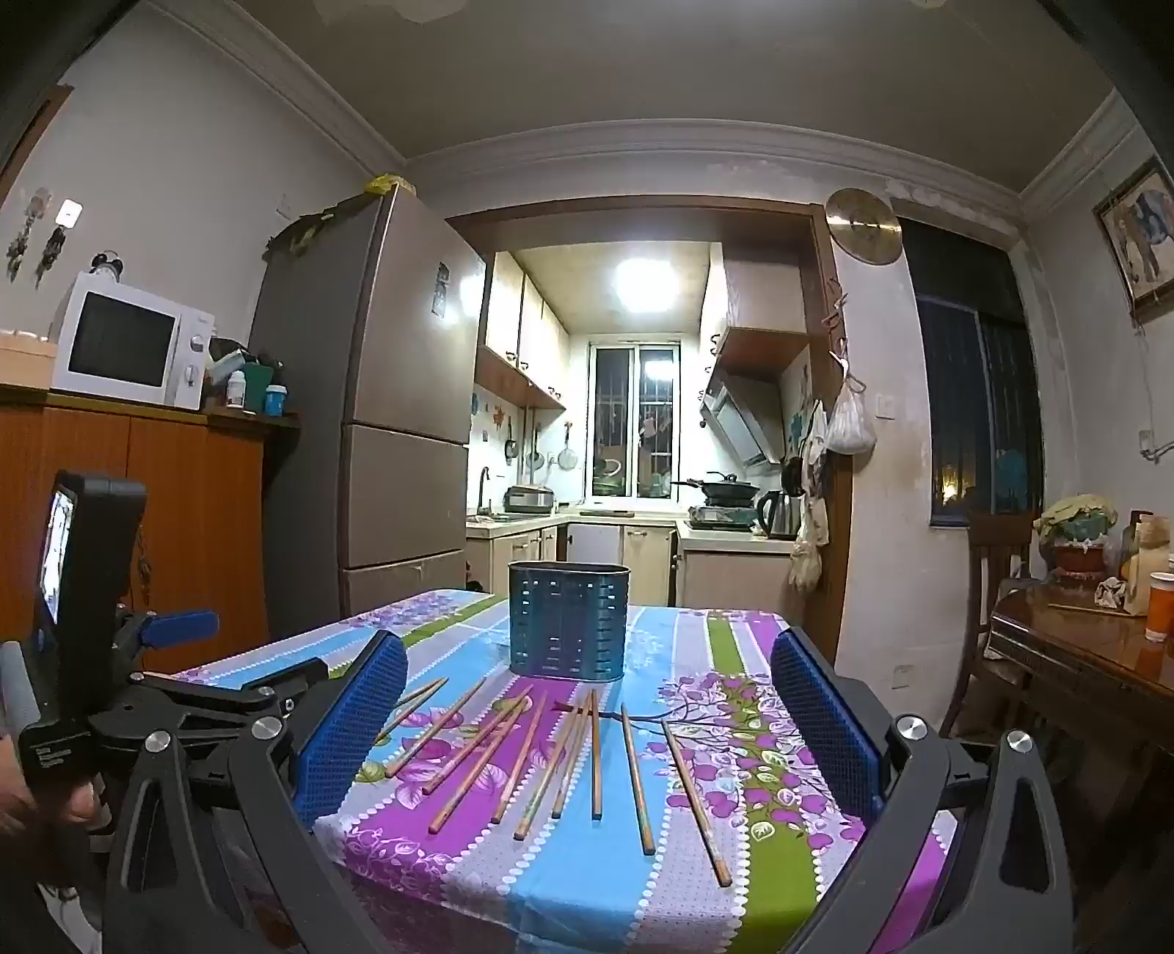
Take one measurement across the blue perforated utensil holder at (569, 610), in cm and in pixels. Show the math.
Actual span ≈ 14.3 cm
Opposite edges: (510, 619), (626, 623)
Span in the image = √((626 - 510)² + (623 - 619)²) = 116 px
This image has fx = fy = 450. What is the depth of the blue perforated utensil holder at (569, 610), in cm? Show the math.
Distance = focal length × actual span / span in the image = 450 × 14.3 / 116 = 55.5 cm
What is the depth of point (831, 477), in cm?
142.3
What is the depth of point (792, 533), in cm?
175.6
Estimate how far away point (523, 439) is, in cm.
375.2
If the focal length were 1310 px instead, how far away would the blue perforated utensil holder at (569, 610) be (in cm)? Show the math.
Distance = focal length × actual span / span in the image = 1310 × 14.3 / 116 = 161.5 cm
